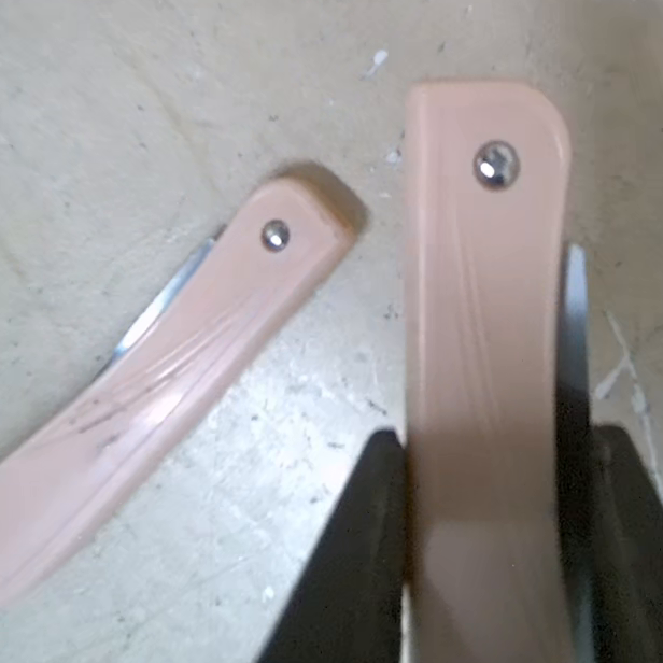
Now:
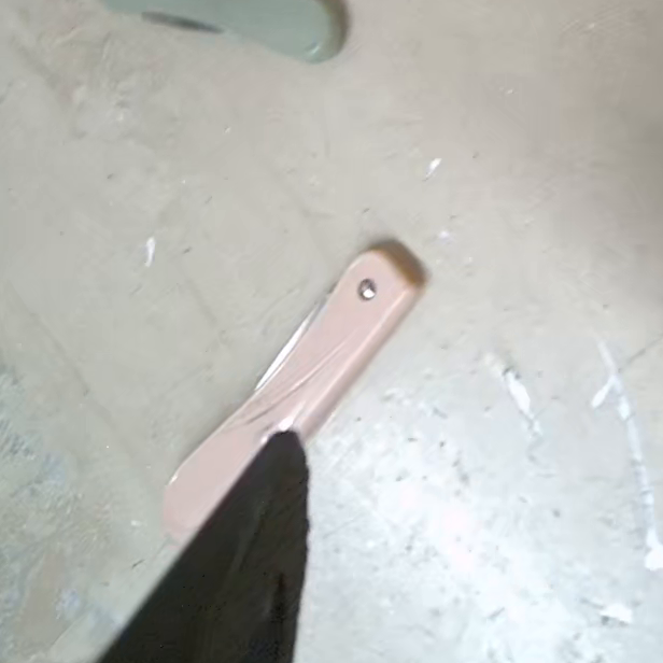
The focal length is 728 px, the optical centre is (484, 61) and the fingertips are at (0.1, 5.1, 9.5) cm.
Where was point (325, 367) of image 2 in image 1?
[210, 346]
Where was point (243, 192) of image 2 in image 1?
[75, 83]
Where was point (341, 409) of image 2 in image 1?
[227, 404]
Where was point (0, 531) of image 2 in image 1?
out of view
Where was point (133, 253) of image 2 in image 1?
out of view
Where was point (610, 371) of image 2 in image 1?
[622, 351]
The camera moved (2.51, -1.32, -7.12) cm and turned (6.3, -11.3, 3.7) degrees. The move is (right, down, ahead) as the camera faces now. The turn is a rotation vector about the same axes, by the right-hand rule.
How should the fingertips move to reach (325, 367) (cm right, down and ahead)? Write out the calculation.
Match in image 1: (210, 346)
Lens distortion: small, but non-square pixels can throw off triangulation
Depth ≈ 21.8 cm
Right of the camera ≈ -4.8 cm
Down from the camera ≈ 8.5 cm
From the fingertips = (right, down, depth) − fingertips = (-4.8, 8.5, 21.8) − (0.1, 5.1, 9.5) = (-4.9, 3.4, 12.3) cm
Between the fingers? no
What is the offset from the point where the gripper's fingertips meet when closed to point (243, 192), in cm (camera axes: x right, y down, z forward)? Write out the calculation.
Match in image 1: (75, 83)
Lens distortion: small, but non-square pixels can throw off triangulation
Depth ≈ 24.4 cm
Right of the camera ≈ -8.1 cm
Down from the camera ≈ 4.1 cm
From the fingertips = (right, down, depth) − fingertips = (-8.1, 4.1, 24.4) − (0.1, 5.1, 9.5) = (-8.2, -1.0, 14.9) cm
Between the fingers? no
